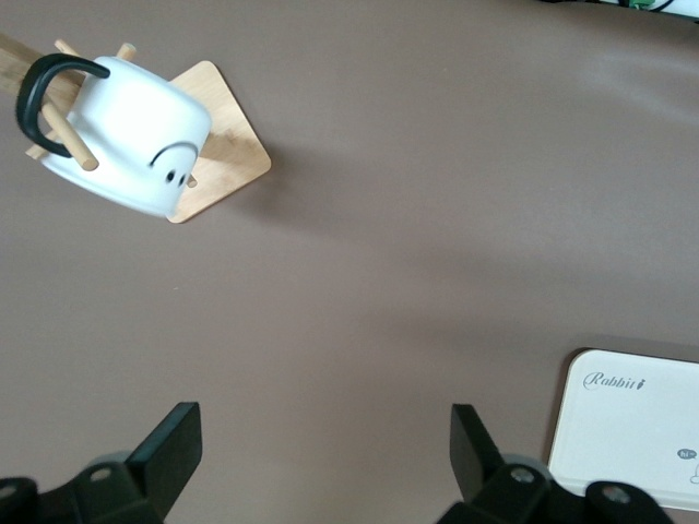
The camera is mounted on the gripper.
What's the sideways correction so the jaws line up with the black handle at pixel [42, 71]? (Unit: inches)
6.8 in to the left, more or less.
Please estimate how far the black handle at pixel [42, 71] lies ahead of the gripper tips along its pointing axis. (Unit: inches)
3.8 in from the fingertips.
